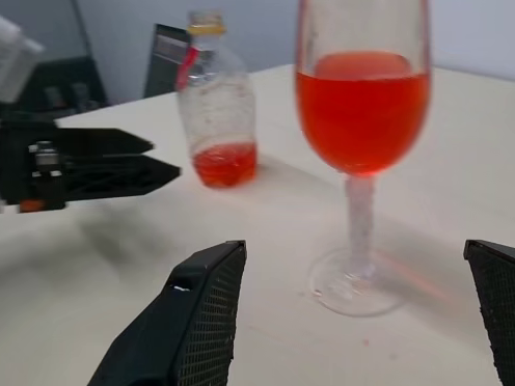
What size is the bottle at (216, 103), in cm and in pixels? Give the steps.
True size ≈ 15.7 cm
Opposite edges: (205, 12), (227, 186)
Size in pixels = √((227 - 205)² + (186 - 12)²) = 175 px
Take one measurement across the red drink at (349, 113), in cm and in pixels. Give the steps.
True size ≈ 6.0 cm
Opposite edges: (300, 116), (424, 109)
Size in pixels = √((424 - 300)² + (116 - 109)²) = 124 px
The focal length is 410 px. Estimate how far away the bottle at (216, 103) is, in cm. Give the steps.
Distance = focal length × true size / size in pixels = 410 × 15.7 / 175 = 36.8 cm
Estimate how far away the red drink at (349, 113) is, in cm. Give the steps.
Distance = focal length × true size / size in pixels = 410 × 6.0 / 124 = 19.8 cm
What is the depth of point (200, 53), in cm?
34.9
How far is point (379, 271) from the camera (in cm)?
29.8
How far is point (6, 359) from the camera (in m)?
0.24
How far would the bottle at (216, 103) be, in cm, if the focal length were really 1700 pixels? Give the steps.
Distance = focal length × true size / size in pixels = 1700 × 15.7 / 175 = 152.5 cm
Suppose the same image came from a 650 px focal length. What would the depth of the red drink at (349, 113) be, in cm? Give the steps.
Distance = focal length × true size / size in pixels = 650 × 6.0 / 124 = 31.5 cm
